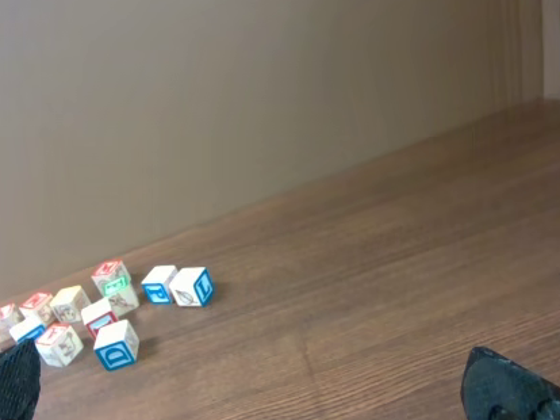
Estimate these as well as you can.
If this photo were rotated 90 degrees clockwise, would the blue-edged cube at (115, 347) end up nearer the bottom or top?
Answer:
top
If the red-faced cube at (98, 315) swapped spots with whatever lies at the centre of the frame, would the red-faced cube at (98, 315) head right or left?
Answer:
right
